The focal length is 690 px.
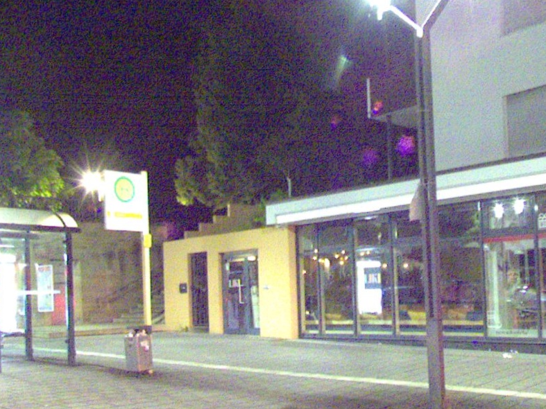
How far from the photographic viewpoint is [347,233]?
18162 millimetres

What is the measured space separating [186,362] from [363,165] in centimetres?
1414

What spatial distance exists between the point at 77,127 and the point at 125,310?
1810 inches

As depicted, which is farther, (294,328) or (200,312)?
(200,312)

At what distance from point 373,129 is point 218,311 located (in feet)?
40.9

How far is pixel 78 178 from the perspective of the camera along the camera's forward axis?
198 ft

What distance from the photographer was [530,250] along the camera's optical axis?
13.3m

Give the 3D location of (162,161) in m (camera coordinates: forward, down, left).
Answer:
(66.41, -3.93, 10.45)

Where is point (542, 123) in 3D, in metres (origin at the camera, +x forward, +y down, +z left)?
(16.34, -1.82, -6.30)

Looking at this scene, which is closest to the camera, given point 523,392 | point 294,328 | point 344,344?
point 523,392

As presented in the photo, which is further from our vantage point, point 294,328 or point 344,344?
point 294,328

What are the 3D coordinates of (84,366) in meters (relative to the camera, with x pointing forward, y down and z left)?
(12.45, 2.87, 3.44)

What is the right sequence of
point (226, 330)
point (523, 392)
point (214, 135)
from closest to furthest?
point (523, 392) → point (226, 330) → point (214, 135)

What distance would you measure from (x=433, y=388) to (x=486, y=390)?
68cm

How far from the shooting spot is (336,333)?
52.5 feet

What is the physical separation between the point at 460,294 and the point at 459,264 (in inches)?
110

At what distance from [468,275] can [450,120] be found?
4363mm

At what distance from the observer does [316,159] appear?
25.5m

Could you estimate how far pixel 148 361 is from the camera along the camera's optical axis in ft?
35.7

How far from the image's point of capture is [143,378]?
10.8 m

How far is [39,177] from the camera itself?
110ft

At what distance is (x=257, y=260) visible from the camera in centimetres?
1986
